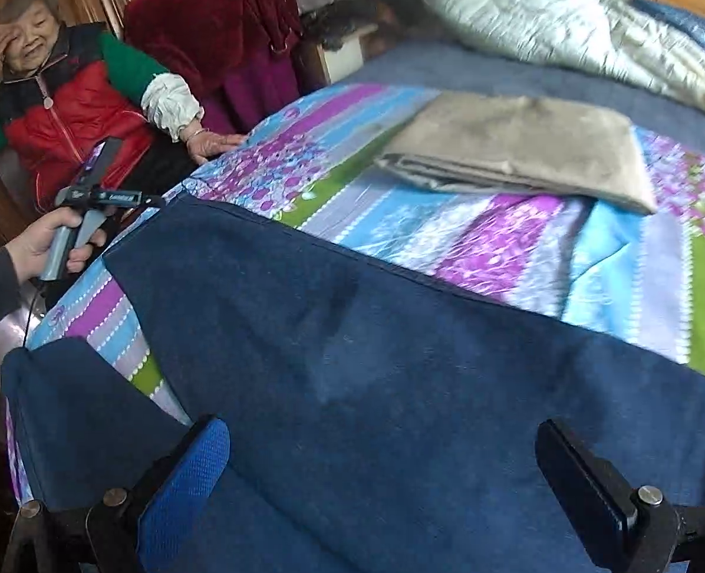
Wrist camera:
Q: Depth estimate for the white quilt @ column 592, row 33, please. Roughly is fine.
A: roughly 558 millimetres
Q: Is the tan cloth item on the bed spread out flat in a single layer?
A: No, the tan cloth item is folded.
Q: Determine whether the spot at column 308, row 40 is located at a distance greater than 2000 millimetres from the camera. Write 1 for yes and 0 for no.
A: 0
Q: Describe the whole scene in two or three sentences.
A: A dark navy pair of pants is spread out on a bed with a colourful striped and floral cover, and a folded tan cloth item lies behind it. An older person in a red, black and green top sits beside the bed with one hand resting on it, while another person's hand at the left holds a grey handheld device. Two gripper jaws, one showing a blue pad, reach in from the bottom of the view.
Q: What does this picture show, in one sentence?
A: It shows a gripper's view of dark pants laid out on a brightly patterned bed, with a folded tan cloth item nearby and an older person seated at the bedside.
